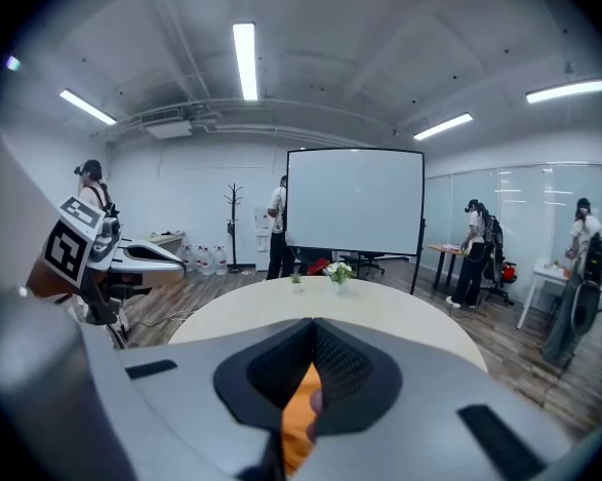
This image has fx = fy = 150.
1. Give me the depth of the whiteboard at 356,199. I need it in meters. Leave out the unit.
1.21
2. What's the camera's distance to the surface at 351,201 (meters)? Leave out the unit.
1.22
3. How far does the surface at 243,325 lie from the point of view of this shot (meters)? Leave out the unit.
0.49
